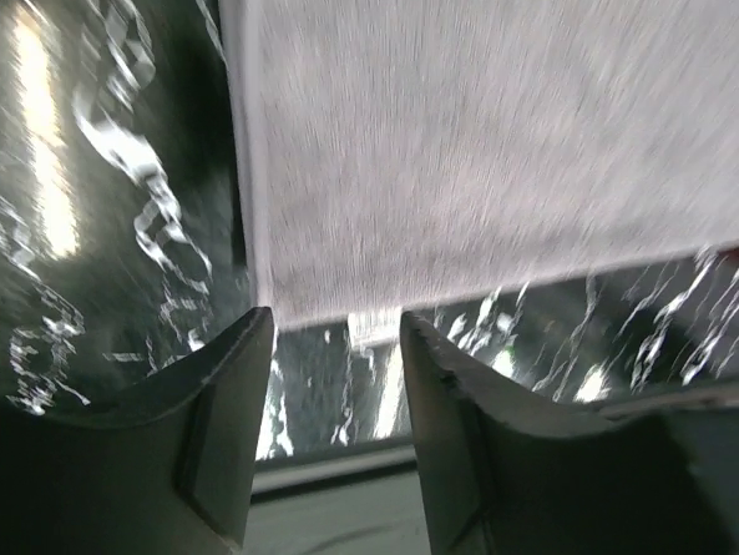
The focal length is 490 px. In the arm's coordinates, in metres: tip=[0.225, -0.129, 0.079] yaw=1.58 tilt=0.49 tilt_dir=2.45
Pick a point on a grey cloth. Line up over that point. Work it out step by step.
Grey cloth: pixel (460, 127)
Going straight down, the gripper lands at: (287, 238)
Offset right in the picture ≈ 0.074 m
Offset up in the picture ≈ 0.041 m
Picture right, in the arm's axes = (cos(yaw), sin(yaw)) = (cos(1.58), sin(1.58)) = (-0.009, 1.000)
Picture up, in the arm's axes = (-sin(yaw), cos(yaw)) = (-1.000, -0.009)
Move = offset right * picture right + offset up * picture up = 0.074 * (-0.009, 1.000) + 0.041 * (-1.000, -0.009) = (-0.042, 0.074) m
Target = tip + move = (0.225, -0.129) + (-0.042, 0.074) = (0.183, -0.055) m
Distance to move = sqrt((-0.042)^2 + 0.074^2) = 0.085 m
Lined up before the move (within 0.02 m)? 0.085 >= 0.02, so no
